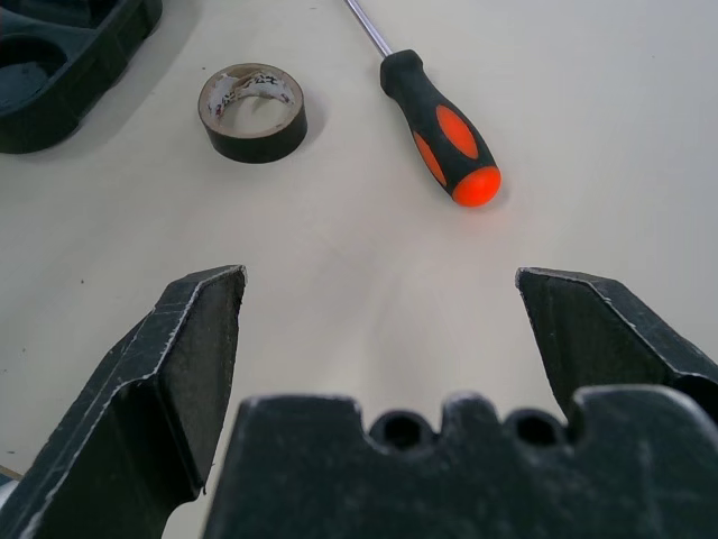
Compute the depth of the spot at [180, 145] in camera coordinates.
The camera is 9.0 inches from the spot at [180, 145].
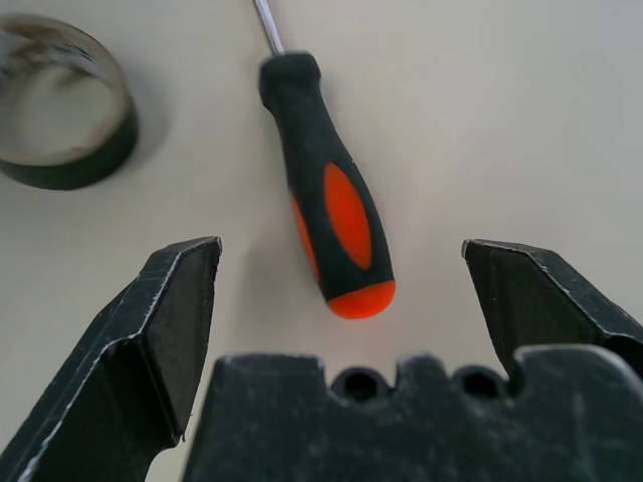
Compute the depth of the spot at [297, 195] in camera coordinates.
The camera is 4.9 inches from the spot at [297, 195].
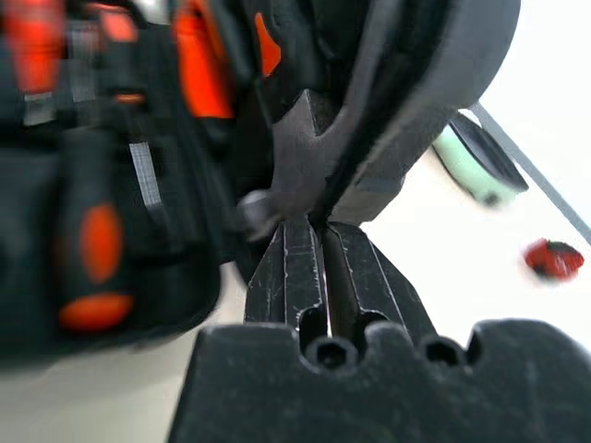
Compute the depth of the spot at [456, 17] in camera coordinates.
The camera is 3.0 inches from the spot at [456, 17].
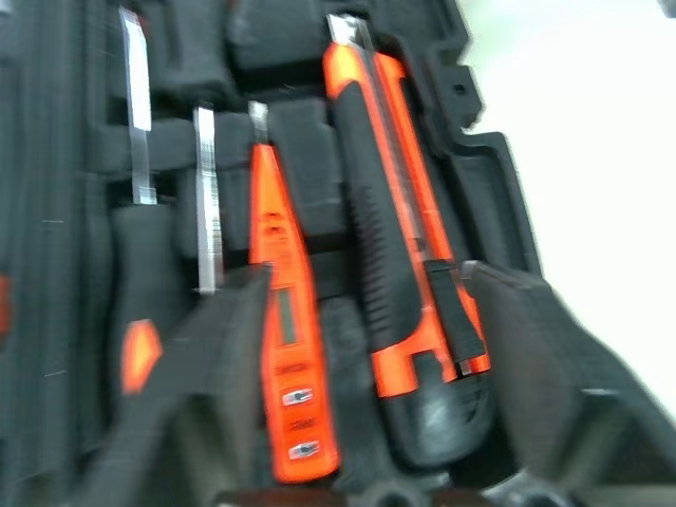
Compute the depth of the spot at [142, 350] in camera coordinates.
The camera is 4.7 inches from the spot at [142, 350].
